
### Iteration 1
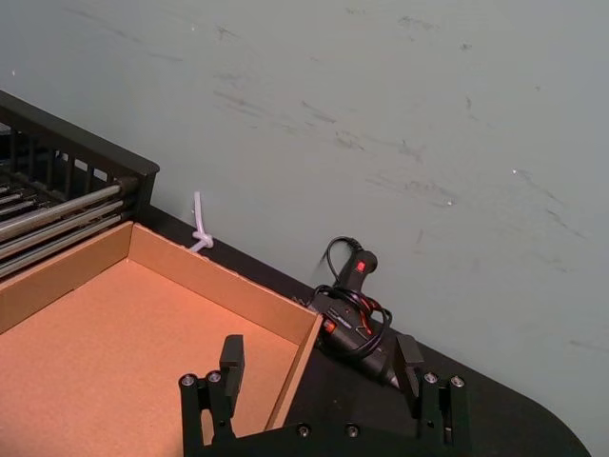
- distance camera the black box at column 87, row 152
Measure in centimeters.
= 34.4
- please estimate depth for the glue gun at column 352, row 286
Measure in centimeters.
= 36.4
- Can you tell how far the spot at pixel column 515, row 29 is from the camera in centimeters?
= 30.6

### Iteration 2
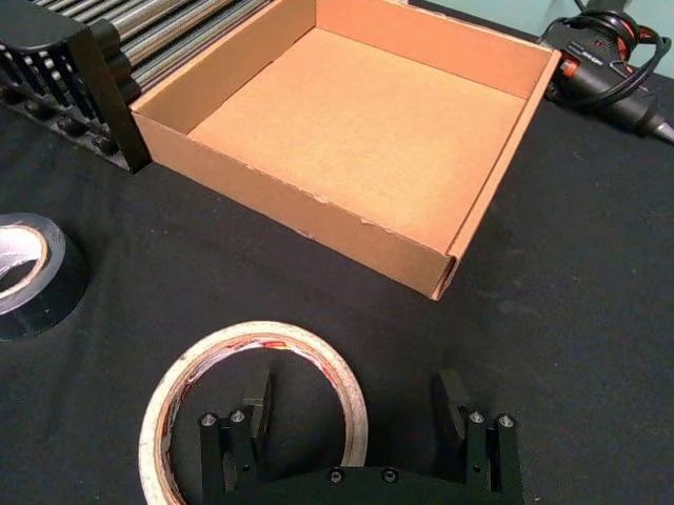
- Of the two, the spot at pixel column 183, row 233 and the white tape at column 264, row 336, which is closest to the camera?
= white tape at column 264, row 336

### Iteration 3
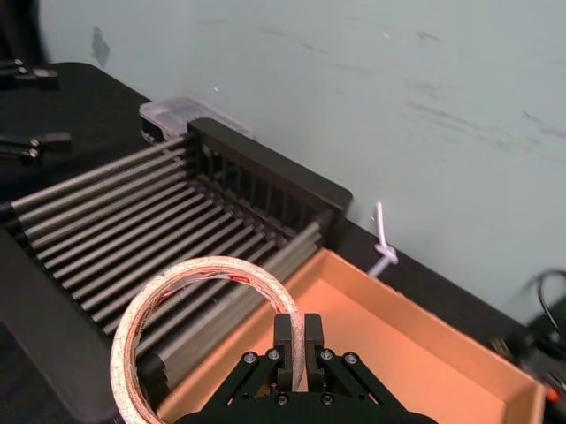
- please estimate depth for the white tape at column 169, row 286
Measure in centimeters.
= 18.6

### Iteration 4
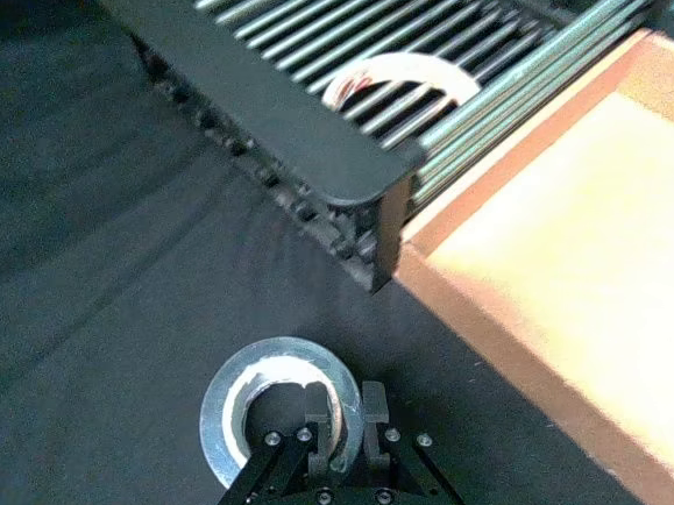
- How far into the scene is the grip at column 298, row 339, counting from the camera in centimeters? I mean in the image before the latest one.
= 17.7
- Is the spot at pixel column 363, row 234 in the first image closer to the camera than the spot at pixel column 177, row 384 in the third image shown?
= No.

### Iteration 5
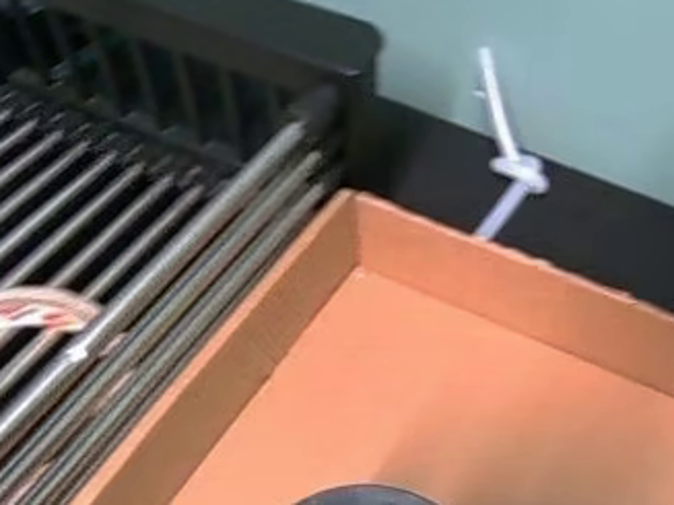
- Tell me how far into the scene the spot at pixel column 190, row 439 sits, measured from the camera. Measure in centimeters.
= 27.2
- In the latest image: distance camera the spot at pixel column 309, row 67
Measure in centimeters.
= 29.7

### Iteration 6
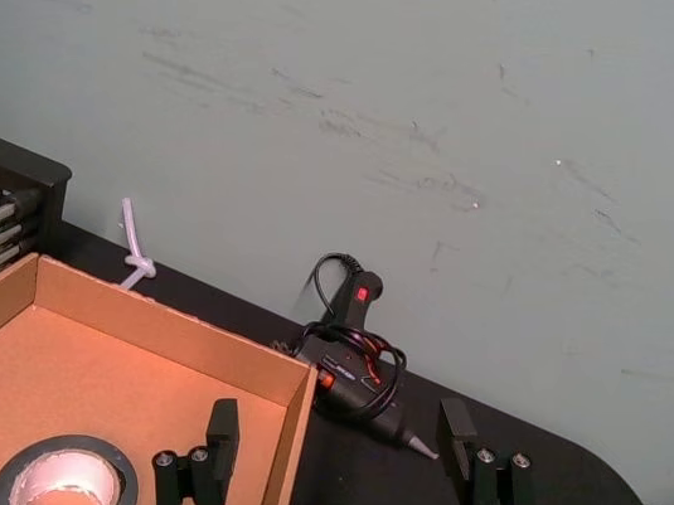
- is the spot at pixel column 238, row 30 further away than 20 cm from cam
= Yes.
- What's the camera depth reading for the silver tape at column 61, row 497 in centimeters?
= 23.0
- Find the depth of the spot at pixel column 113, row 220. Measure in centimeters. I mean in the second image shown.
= 23.8
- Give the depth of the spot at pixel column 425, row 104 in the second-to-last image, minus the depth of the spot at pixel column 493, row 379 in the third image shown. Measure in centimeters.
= 14.0
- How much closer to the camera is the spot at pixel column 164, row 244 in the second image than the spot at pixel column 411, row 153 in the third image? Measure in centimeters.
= 13.3
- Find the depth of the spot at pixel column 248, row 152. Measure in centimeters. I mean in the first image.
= 41.5
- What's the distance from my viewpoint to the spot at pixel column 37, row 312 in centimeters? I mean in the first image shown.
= 27.6
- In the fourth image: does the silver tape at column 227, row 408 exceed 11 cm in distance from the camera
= Yes.
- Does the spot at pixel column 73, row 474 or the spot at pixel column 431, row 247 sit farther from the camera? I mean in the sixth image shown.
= spot at pixel column 431, row 247
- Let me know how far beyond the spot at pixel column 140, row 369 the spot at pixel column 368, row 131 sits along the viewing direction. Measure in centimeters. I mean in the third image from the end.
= 5.4
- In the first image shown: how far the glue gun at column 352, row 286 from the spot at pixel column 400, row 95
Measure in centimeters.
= 18.6
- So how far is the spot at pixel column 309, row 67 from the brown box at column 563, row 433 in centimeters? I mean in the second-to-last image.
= 15.8
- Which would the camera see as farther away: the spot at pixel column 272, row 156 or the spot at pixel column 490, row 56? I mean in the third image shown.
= spot at pixel column 272, row 156
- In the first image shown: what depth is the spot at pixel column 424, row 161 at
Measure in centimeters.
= 36.3
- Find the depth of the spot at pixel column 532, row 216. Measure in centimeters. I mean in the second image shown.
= 24.7
